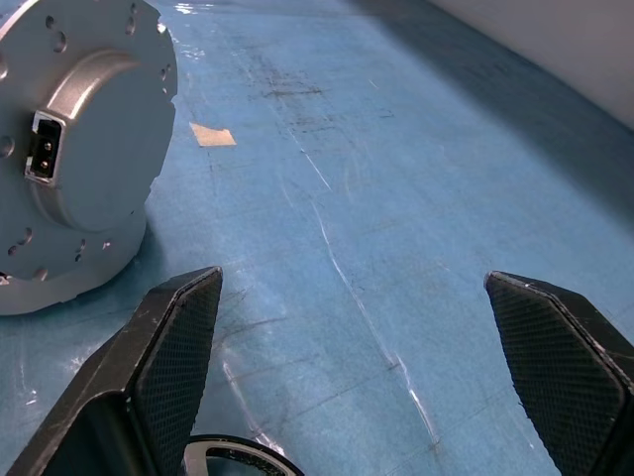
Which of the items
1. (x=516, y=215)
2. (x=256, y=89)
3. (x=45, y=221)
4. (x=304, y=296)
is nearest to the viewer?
(x=45, y=221)

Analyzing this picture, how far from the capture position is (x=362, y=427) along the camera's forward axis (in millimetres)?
163

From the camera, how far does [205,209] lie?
0.734 feet

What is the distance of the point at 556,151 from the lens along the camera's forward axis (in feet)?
1.202

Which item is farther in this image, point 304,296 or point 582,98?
point 582,98

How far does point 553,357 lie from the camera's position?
7.6cm

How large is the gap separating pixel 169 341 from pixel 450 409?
0.493ft

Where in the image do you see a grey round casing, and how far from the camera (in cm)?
(83,150), 10.9 cm

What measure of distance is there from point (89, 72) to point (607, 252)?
0.330 meters

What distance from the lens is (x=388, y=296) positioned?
8.33 inches

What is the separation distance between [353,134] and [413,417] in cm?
21.2

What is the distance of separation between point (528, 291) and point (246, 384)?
0.120 metres

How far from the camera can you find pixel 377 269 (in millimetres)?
222

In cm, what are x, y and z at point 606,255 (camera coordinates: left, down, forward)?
(-21.1, 1.1, 27.8)

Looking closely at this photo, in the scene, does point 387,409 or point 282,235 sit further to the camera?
point 282,235

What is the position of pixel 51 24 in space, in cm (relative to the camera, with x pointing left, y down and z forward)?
(6.4, -5.3, 9.6)

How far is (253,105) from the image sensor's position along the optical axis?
305 millimetres

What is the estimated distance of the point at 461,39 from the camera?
51.8 cm
